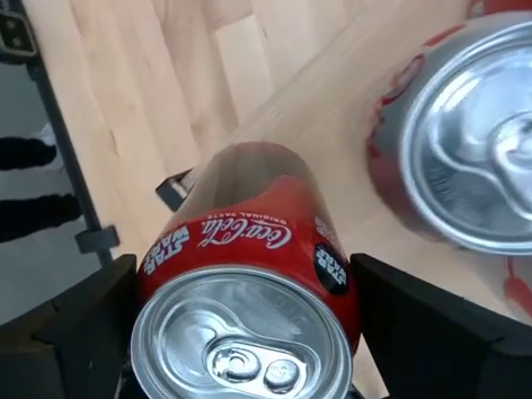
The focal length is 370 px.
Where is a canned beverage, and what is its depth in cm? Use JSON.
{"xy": [245, 338], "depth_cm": 8.4}
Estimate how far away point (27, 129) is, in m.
1.438
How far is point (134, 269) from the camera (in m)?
0.095
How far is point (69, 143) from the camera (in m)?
0.432
